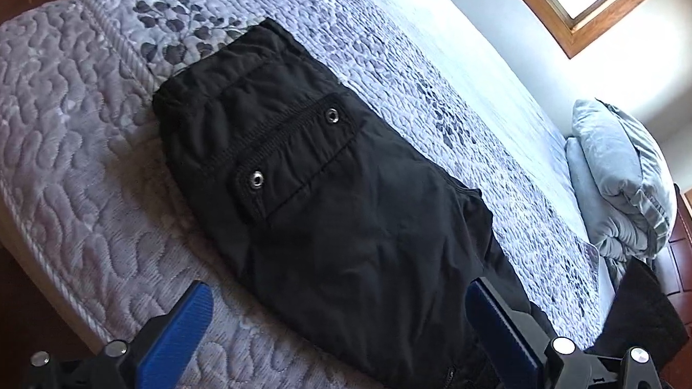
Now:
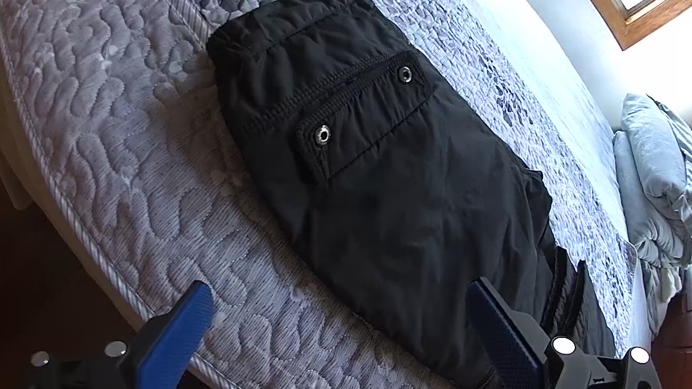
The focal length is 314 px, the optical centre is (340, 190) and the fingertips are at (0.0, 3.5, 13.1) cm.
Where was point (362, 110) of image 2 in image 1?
[292, 154]
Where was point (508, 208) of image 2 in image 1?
[444, 228]
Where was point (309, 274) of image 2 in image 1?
[256, 304]
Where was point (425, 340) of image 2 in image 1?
[372, 357]
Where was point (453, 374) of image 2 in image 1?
[407, 387]
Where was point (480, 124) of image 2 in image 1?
[411, 152]
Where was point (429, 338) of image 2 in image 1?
[375, 355]
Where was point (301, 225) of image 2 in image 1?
[244, 261]
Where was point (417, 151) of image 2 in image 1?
[346, 185]
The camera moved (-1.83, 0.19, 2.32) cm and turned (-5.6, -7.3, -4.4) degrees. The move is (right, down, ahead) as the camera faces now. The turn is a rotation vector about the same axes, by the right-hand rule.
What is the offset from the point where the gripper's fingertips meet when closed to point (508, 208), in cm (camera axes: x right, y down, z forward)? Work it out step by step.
Same point in image 1: (444, 228)
Lens distortion: too large to triangulate
Depth ~ 26.7 cm
Right of the camera ~ 15.9 cm
Down from the camera ~ 1.7 cm
Offset = (right, down, depth) - fingertips = (15.9, 1.7, 26.7) - (0.0, 3.5, 13.1) = (15.9, -1.8, 13.6) cm
Is that point where the fingertips would close? no
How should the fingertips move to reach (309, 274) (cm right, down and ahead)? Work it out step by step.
Same point in image 1: (256, 304)
Lens distortion: too large to triangulate
Depth ~ 20.6 cm
Right of the camera = (x - centre x) * depth / focal length = (309 - 340) * 20.6 / 314 = -2.0 cm
Down from the camera = (y - centre y) * depth / focal length = (274 - 190) * 20.6 / 314 = 5.5 cm
Offset = (right, down, depth) - fingertips = (-2.0, 5.5, 20.6) - (0.0, 3.5, 13.1) = (-2.0, 2.0, 7.5) cm
Is that point where the fingertips would close? no
